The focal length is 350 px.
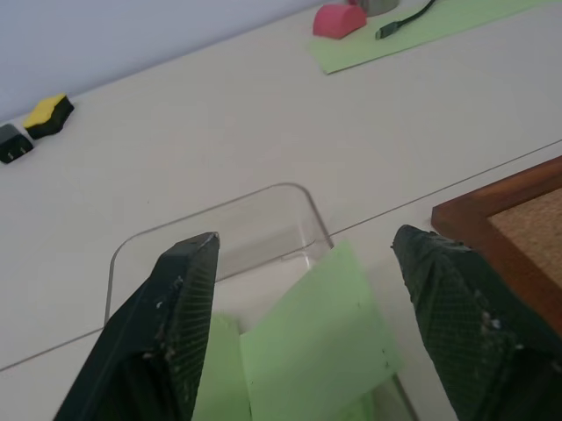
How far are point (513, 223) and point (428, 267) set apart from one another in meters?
0.139

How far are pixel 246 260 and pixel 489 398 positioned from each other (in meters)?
0.182

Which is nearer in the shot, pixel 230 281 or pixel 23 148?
pixel 230 281

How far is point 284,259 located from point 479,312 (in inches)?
6.72

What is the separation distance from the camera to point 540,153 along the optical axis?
0.228 m

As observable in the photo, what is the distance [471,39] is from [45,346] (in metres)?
0.468

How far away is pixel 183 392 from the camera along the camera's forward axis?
66 mm

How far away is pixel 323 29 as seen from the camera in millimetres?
449

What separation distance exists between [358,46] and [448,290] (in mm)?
406

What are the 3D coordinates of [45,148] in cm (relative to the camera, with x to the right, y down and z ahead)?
(-29.3, -8.0, 42.8)

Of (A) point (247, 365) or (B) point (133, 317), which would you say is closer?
(B) point (133, 317)

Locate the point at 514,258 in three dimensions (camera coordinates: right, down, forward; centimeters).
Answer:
(11.6, 2.3, 17.1)

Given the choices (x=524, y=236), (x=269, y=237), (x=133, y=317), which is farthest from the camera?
(x=269, y=237)

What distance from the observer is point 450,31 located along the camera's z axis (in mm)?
386

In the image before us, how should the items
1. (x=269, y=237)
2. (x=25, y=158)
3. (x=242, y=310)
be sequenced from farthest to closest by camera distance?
(x=25, y=158) → (x=269, y=237) → (x=242, y=310)

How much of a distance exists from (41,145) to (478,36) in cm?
52.9

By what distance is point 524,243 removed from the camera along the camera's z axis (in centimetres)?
17.6

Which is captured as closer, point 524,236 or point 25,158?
point 524,236

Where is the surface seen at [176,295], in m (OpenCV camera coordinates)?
(-0.020, 0.016, 0.067)

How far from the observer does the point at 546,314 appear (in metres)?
0.150

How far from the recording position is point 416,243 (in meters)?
0.089

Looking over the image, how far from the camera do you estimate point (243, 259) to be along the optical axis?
0.235m

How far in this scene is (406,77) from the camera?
0.340 m
